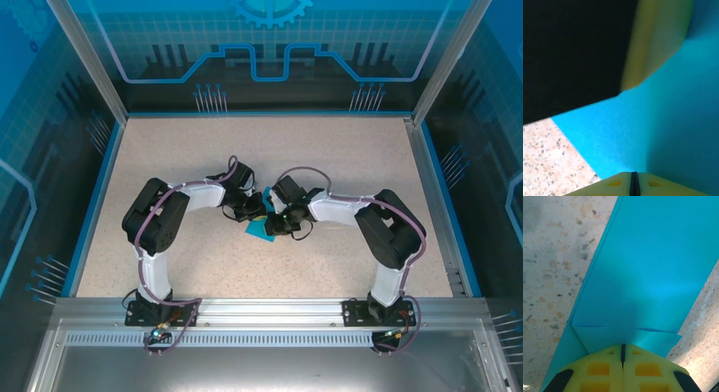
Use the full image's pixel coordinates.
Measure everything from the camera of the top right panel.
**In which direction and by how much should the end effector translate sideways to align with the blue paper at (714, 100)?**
2.8 centimetres to the right.

